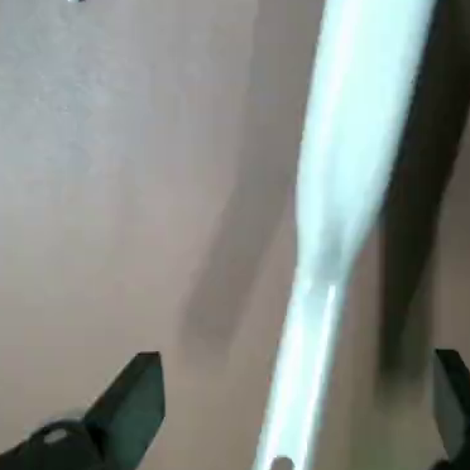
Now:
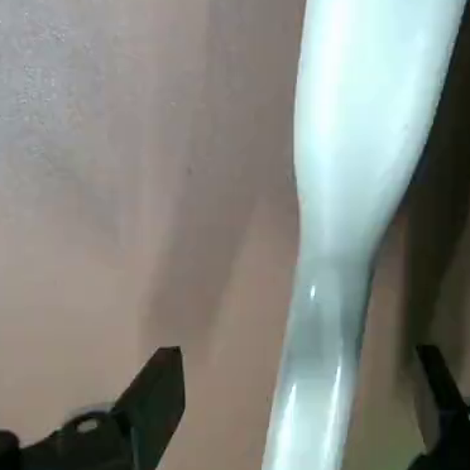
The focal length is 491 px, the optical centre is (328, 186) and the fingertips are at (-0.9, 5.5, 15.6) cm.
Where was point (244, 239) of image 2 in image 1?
[261, 263]
